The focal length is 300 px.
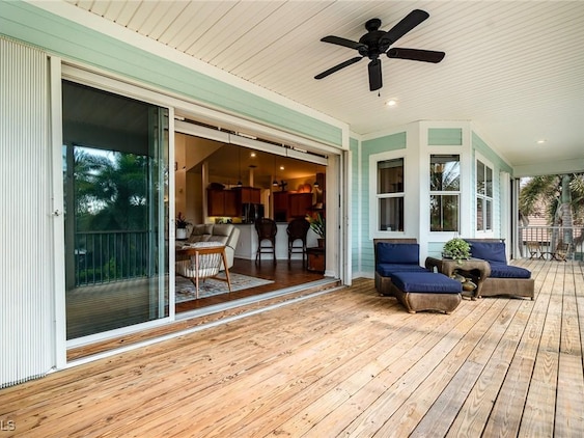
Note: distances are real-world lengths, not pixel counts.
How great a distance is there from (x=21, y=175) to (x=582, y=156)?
12144mm

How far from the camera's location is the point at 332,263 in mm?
5754

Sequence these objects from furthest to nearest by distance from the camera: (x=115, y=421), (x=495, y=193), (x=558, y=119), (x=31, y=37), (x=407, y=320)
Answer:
(x=495, y=193) → (x=558, y=119) → (x=407, y=320) → (x=31, y=37) → (x=115, y=421)

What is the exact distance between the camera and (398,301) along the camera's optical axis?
4.29 m

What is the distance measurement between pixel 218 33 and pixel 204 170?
725 cm

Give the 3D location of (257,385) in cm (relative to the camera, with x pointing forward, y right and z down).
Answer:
(211, -25, 118)

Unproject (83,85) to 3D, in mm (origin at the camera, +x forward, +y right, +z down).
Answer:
(2493, -1802, -1149)

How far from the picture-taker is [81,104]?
248cm

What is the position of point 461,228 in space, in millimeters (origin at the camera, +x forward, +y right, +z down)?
(5564, 3017, 179)

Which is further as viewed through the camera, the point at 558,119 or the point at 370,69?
the point at 558,119

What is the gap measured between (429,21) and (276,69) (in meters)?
1.60

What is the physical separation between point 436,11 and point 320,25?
0.97 meters

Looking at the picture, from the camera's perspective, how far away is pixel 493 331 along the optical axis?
10.8 ft

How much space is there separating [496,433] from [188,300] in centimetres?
333

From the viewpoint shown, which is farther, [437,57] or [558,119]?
[558,119]

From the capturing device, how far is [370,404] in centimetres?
193

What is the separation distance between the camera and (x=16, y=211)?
79.8 inches

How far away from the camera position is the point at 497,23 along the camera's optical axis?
9.14ft

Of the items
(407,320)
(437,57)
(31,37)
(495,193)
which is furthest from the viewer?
(495,193)

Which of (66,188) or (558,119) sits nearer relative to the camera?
(66,188)

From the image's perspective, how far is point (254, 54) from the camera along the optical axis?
3.18 m

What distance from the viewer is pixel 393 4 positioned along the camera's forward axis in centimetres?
248

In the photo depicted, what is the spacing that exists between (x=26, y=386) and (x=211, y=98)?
3.04 metres
